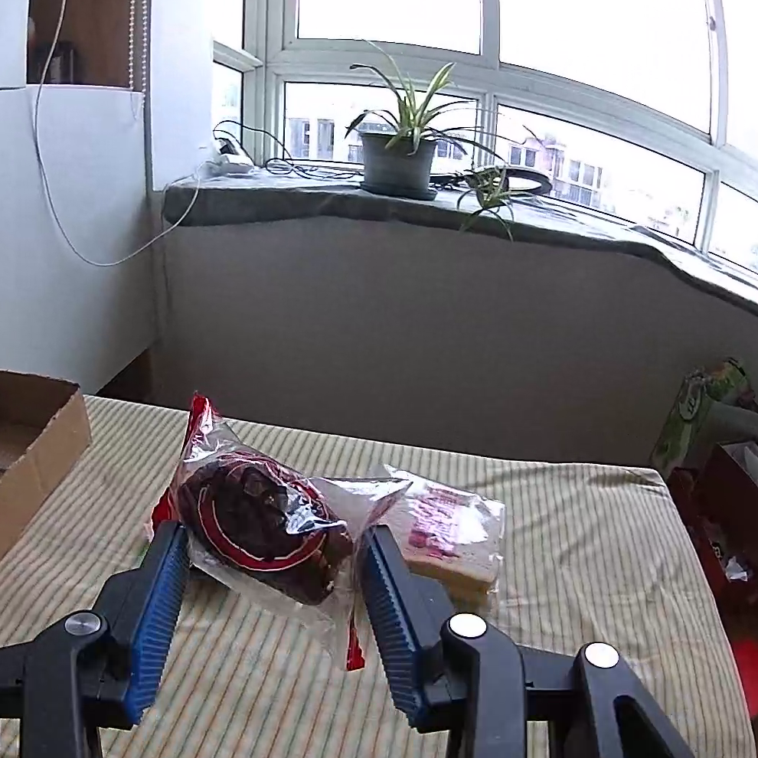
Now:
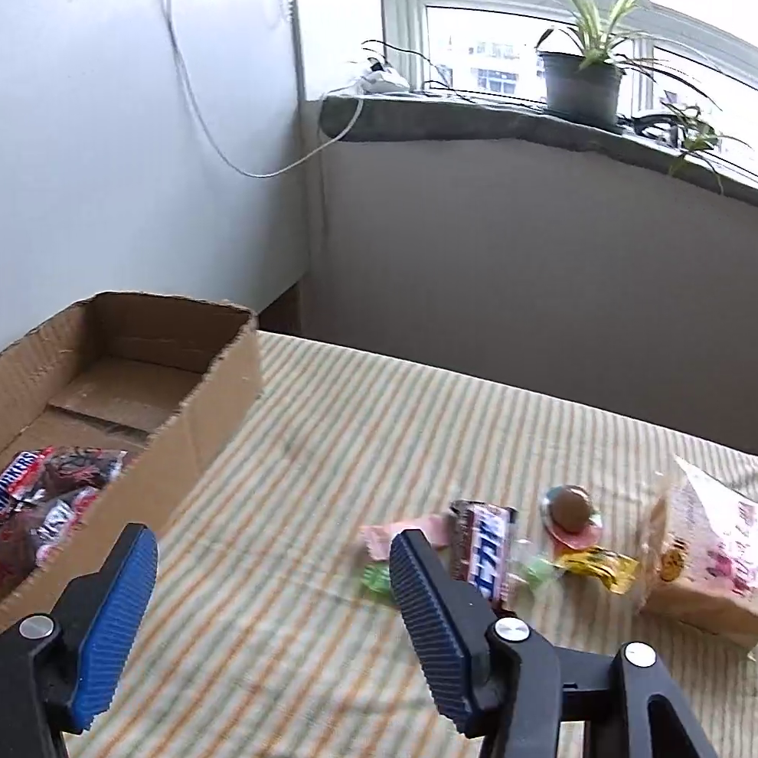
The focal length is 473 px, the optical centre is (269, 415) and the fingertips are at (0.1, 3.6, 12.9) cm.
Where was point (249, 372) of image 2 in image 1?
[77, 427]
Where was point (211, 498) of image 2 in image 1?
[52, 512]
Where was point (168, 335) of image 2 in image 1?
[20, 401]
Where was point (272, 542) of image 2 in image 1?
[91, 537]
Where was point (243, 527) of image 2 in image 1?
[72, 529]
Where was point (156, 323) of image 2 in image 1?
[13, 393]
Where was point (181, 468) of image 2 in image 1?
[29, 493]
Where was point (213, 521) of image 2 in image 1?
[53, 526]
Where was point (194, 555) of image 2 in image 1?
[41, 547]
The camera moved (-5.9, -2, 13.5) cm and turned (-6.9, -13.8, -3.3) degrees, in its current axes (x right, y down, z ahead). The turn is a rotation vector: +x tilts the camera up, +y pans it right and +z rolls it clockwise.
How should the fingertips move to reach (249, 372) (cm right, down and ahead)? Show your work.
In image 1: (77, 427)
Lens distortion: too large to triangulate
Depth ≈ 31.2 cm
Right of the camera = (x − centre x) × depth ÷ focal length = (249 − 269) × 31.2 ÷ 473 = -1.3 cm
Down from the camera = (y − centre y) × depth ÷ focal length = (372 − 415) × 31.2 ÷ 473 = -2.8 cm
Offset = (right, down, depth) − fingertips = (-1.3, -2.8, 31.2) − (0.1, 3.6, 12.9) = (-1.4, -6.4, 18.3) cm
Between the fingers? no
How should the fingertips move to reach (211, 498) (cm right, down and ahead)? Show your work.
In image 1: (52, 512)
Lens distortion: too large to triangulate
Depth ≈ 27.2 cm
Right of the camera = (x − centre x) × depth ÷ focal length = (211 − 269) × 27.2 ÷ 473 = -3.3 cm
Down from the camera = (y − centre y) × depth ÷ focal length = (498 − 415) × 27.2 ÷ 473 = 4.8 cm
Offset = (right, down, depth) − fingertips = (-3.3, 4.8, 27.2) − (0.1, 3.6, 12.9) = (-3.4, 1.2, 14.3) cm
Between the fingers? no
